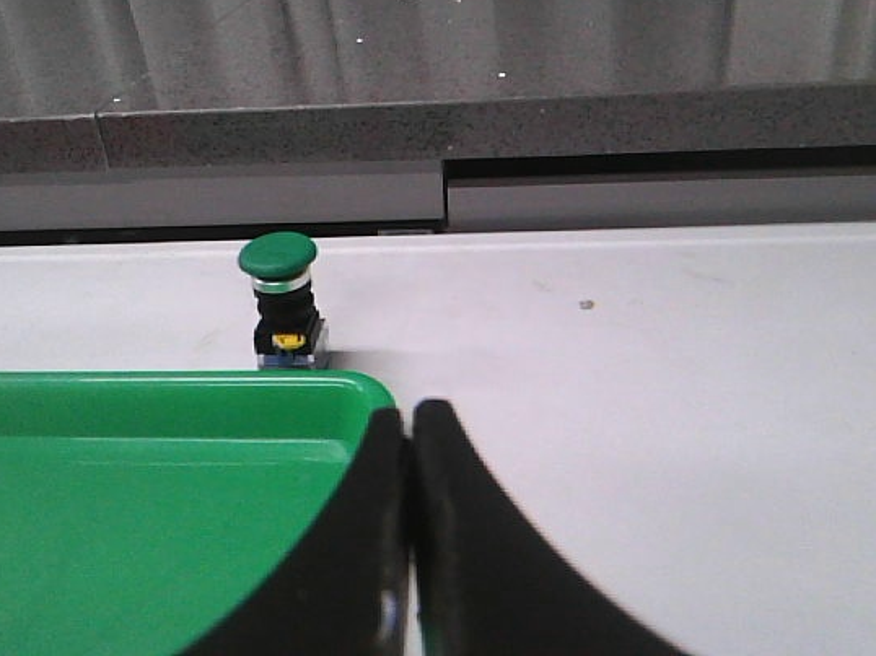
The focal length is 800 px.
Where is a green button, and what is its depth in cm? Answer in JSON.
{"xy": [275, 256], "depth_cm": 38.3}
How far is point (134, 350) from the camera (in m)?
0.46
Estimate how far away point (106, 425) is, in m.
0.39
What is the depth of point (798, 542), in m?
0.31
